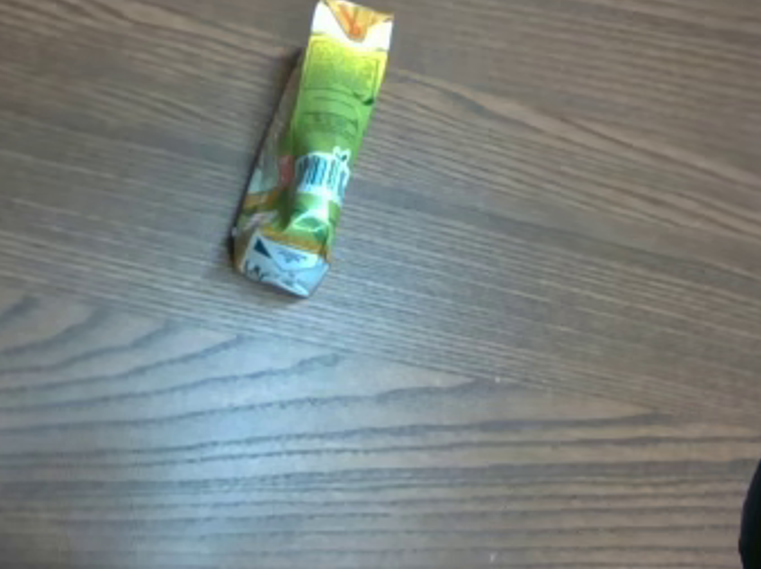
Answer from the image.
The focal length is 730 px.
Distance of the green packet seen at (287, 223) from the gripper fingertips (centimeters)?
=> Close to 21.8 centimetres.
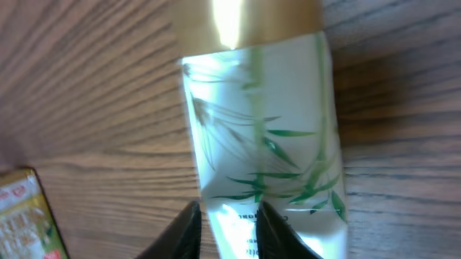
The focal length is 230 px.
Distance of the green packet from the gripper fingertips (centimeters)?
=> Close to 22.7 centimetres.
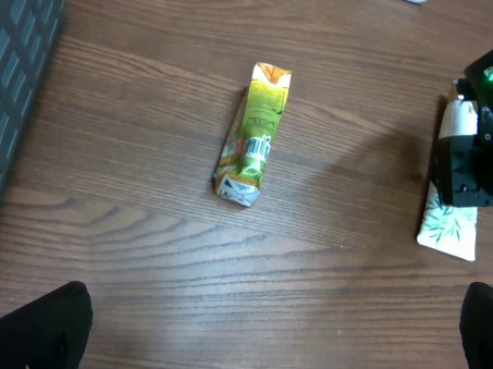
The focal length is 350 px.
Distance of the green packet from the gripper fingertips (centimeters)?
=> Close to 23.1 centimetres.
